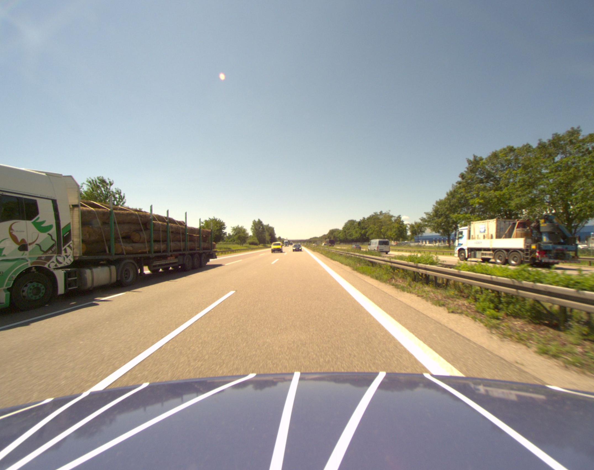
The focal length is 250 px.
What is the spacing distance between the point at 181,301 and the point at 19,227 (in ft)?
14.1

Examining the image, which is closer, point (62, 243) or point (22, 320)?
point (22, 320)

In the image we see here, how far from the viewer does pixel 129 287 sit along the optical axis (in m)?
10.2

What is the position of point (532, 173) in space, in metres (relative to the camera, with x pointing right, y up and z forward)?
(35.44, 9.11, 38.34)

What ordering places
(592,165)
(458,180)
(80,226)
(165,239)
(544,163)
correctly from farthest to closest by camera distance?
(458,180), (544,163), (592,165), (165,239), (80,226)

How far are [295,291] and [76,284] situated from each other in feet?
22.9

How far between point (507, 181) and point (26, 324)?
60.4 m

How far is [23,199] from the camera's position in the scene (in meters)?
6.60

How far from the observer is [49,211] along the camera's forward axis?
721 centimetres

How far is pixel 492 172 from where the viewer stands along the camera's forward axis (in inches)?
1929

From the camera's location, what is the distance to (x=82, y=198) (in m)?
8.33

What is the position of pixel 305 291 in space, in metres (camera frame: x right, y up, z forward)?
(0.30, -1.97, 8.60)

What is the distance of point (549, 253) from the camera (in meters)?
15.6

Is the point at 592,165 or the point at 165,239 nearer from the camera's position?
the point at 165,239

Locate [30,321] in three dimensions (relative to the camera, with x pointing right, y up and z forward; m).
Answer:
(-6.43, -2.10, 5.99)

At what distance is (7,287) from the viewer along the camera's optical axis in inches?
237

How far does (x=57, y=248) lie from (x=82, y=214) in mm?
1454

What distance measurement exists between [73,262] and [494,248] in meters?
25.8

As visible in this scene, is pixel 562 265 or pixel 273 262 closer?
pixel 562 265

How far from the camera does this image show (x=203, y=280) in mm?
12213

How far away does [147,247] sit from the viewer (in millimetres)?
11766

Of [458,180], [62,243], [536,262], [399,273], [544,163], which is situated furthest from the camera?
[458,180]

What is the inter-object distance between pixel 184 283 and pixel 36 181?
6046 millimetres
